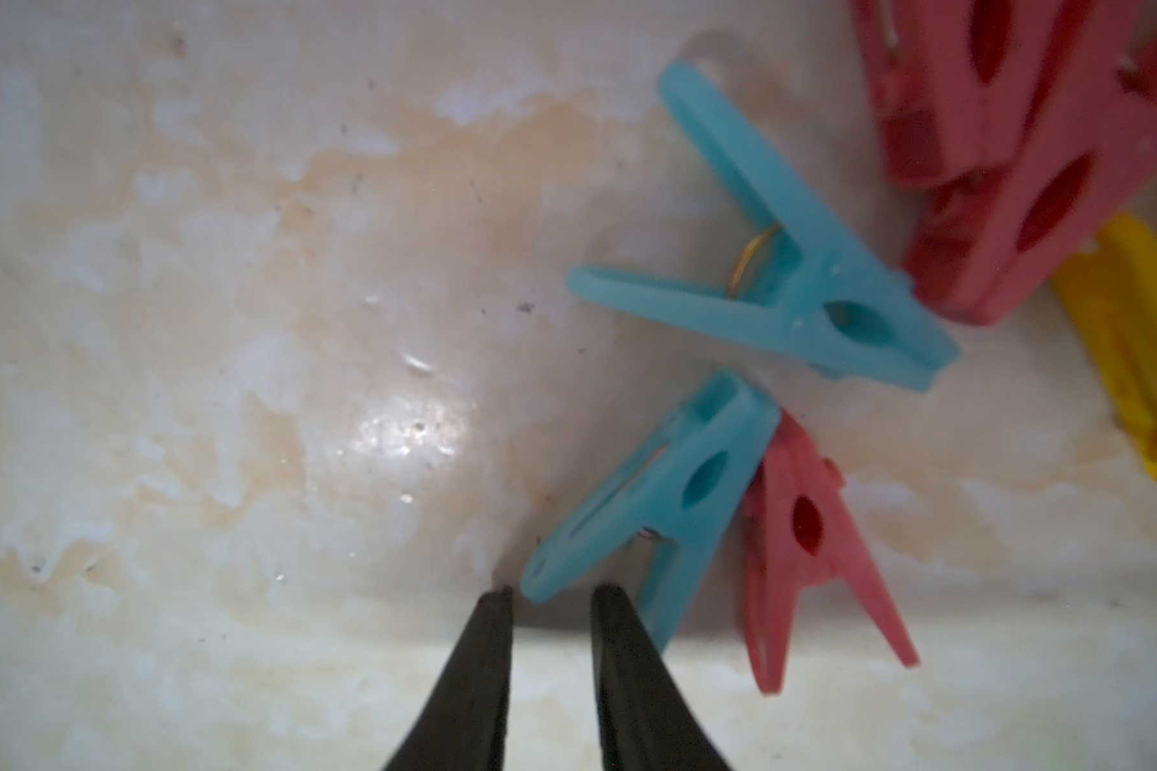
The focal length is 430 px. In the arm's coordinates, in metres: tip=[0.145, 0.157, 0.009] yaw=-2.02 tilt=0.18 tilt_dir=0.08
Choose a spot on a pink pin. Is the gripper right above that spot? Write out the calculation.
Pink pin: at (799, 535)
Spot straight below the gripper: (568, 616)
Error right in the picture ~ 0.041 m
Error up in the picture ~ 0.030 m
Picture right, in the arm's axes = (cos(yaw), sin(yaw)) = (cos(-2.02), sin(-2.02)) = (-0.434, -0.901)
Picture up, in the arm's axes = (-sin(yaw), cos(yaw)) = (0.901, -0.434)
Move = error right * picture right + error up * picture up = 0.041 * (-0.434, -0.901) + 0.030 * (0.901, -0.434) = (0.009, -0.050) m
Target = tip + move = (0.145, 0.157) + (0.009, -0.050) = (0.154, 0.107) m
Distance to move = sqrt(0.009**2 + (-0.050)**2) = 0.051 m
Lined up (within 0.02 m)? 0.051 >= 0.02, so no
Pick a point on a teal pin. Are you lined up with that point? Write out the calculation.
Teal pin: at (679, 493)
Spot straight below the gripper: (568, 616)
Error right in the picture ~ 0.019 m
Error up in the picture ~ 0.037 m
Picture right, in the arm's axes = (cos(yaw), sin(yaw)) = (cos(-2.02), sin(-2.02)) = (-0.434, -0.901)
Picture up, in the arm's axes = (-sin(yaw), cos(yaw)) = (0.901, -0.434)
Move = error right * picture right + error up * picture up = 0.019 * (-0.434, -0.901) + 0.037 * (0.901, -0.434) = (0.025, -0.033) m
Target = tip + move = (0.145, 0.157) + (0.025, -0.033) = (0.170, 0.124) m
Distance to move = sqrt(0.025**2 + (-0.033)**2) = 0.041 m
Lined up (within 0.02 m)? 0.041 >= 0.02, so no
